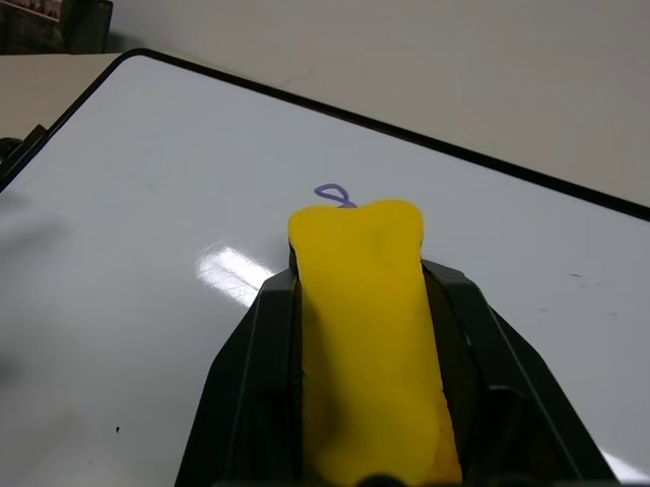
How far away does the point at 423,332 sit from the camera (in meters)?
0.087

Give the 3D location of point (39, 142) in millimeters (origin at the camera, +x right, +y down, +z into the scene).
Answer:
(-107, -38, 152)

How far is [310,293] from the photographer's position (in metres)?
0.093

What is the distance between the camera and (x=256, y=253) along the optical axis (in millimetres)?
125

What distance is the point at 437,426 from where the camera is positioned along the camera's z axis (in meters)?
0.077

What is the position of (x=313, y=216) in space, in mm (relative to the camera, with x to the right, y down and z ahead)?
(-2, -7, 105)

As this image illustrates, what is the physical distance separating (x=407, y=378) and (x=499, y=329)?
0.021m

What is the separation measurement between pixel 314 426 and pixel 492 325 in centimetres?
4.0

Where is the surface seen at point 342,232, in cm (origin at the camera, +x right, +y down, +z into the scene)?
(0.6, -0.3, 10.2)

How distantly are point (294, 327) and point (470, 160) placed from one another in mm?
87

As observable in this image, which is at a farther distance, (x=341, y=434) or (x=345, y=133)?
(x=345, y=133)

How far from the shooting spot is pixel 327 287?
0.306ft

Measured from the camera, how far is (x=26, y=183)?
14.3cm

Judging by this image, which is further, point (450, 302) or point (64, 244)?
point (64, 244)

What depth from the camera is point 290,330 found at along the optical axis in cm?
7.3

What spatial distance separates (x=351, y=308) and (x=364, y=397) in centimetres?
1.9

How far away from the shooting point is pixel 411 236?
10.0 centimetres

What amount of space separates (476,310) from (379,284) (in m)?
0.024

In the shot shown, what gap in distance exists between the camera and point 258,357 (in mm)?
67

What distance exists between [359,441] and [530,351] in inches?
1.42

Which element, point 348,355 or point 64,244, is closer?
point 348,355
